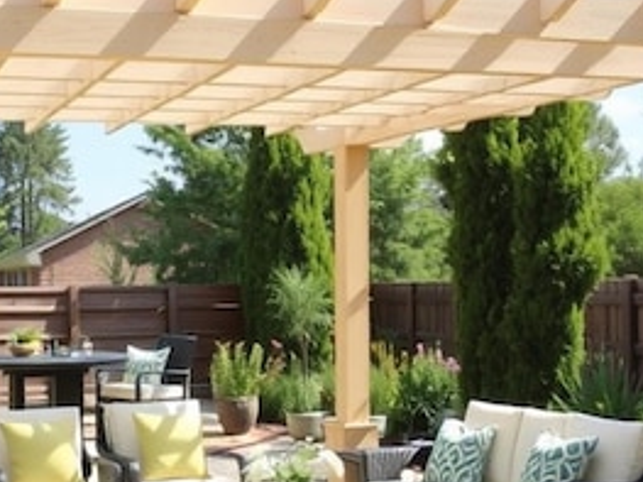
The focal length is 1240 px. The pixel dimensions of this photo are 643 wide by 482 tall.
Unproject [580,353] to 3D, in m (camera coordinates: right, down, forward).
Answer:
(1.90, 0.83, 9.14)

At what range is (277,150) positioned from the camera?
15.7 m

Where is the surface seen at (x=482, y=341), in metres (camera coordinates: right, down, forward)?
(1.24, 0.78, 9.56)

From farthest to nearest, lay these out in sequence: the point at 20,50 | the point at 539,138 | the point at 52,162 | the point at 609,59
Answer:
the point at 52,162
the point at 539,138
the point at 609,59
the point at 20,50

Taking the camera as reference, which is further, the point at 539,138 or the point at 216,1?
the point at 539,138

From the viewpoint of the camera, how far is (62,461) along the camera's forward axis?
661 centimetres

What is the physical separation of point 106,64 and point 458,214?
15.1ft

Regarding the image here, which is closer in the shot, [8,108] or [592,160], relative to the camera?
[8,108]

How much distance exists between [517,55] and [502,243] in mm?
3973

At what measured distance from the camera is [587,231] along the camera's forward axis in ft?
30.0

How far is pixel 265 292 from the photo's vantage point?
15.6m

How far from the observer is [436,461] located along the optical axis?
6782 millimetres

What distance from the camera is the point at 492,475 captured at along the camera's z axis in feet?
21.8

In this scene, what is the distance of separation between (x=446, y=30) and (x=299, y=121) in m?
2.90

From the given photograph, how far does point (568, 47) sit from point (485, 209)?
3856 millimetres

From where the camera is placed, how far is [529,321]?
916 cm

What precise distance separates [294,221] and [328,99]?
843cm

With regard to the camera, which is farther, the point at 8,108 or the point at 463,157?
the point at 463,157

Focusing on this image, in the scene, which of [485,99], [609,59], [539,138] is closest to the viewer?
[609,59]

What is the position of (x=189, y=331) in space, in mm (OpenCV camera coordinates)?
(-1734, 1187, 16132)

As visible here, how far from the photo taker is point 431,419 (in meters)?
10.8

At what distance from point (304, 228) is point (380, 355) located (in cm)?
369

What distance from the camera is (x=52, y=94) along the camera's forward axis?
6528 millimetres
